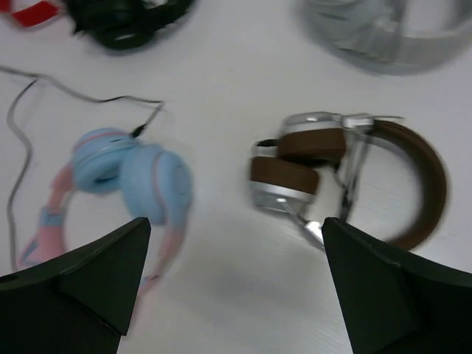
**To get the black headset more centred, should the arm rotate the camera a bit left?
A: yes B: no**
A: yes

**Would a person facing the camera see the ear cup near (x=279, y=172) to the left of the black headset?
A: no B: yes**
B: yes

